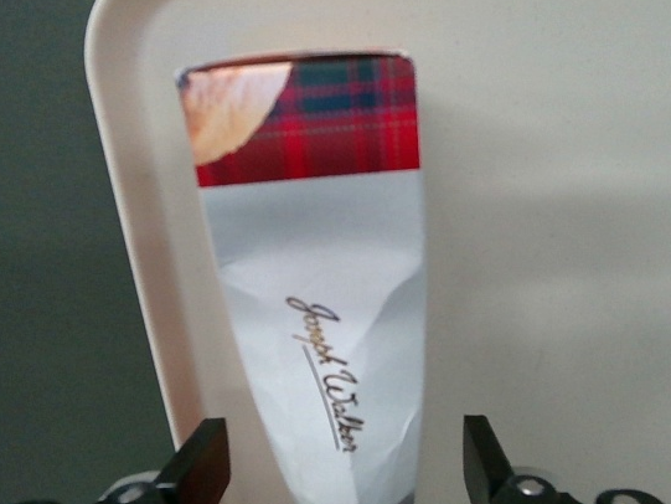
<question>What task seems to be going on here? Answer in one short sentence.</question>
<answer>The gripper seems to be lined up to pick up the package.</answer>
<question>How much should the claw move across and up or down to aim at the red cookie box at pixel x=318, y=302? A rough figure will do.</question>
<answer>Left by 0 centimeters, then up by 5 centimeters.</answer>
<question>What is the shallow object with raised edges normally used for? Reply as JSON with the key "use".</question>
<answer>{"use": "holding or carrying items"}</answer>
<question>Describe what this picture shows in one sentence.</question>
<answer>A white package with a red tartan end and the name Joseph Walker on it lies in a pale tray, with two black gripper fingers at the bottom edge of the view.</answer>
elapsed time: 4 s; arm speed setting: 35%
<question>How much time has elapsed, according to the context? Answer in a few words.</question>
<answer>4 s</answer>
